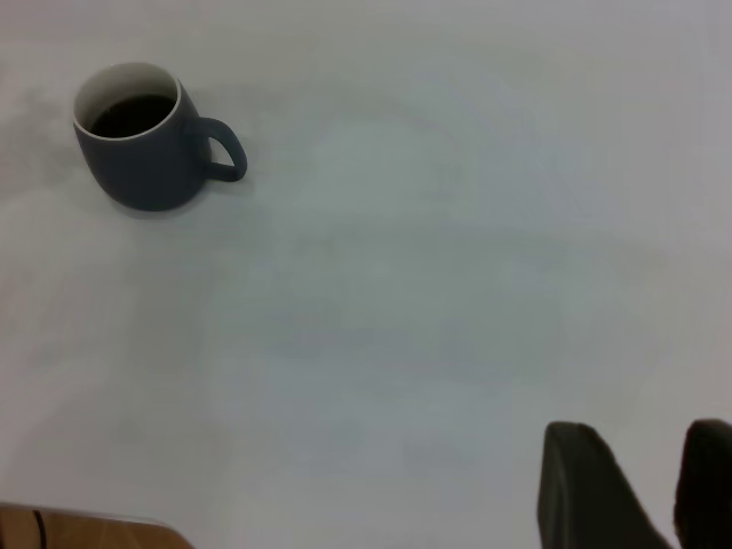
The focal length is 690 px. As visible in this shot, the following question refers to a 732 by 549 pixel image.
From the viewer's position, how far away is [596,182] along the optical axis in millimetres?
597

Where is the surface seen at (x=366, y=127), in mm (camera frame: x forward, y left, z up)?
(631, -6, 139)

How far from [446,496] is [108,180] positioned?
1.161 feet

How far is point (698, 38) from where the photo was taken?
0.68 metres

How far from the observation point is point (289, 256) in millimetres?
565

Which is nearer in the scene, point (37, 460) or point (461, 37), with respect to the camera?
point (37, 460)

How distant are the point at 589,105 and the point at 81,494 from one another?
0.53m

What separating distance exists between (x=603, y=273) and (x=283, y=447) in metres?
0.28

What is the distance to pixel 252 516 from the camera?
1.524 ft

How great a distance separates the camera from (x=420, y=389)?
0.51 meters

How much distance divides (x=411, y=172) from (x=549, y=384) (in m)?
0.22

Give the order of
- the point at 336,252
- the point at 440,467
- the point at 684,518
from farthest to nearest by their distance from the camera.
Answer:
1. the point at 336,252
2. the point at 440,467
3. the point at 684,518

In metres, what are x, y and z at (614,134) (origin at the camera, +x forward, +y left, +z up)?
(0.623, -0.226, 0.130)

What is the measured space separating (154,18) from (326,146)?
24.2 cm

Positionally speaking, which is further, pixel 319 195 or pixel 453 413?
pixel 319 195

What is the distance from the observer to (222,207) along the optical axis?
0.59 metres

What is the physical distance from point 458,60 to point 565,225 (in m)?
0.21

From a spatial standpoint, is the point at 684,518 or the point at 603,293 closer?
the point at 684,518

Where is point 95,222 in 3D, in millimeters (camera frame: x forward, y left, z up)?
(584, 220, 48)

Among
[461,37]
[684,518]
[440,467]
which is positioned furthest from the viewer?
[461,37]

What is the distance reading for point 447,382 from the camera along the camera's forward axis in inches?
20.05

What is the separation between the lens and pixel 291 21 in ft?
2.30

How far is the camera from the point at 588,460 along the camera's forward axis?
10.7 cm
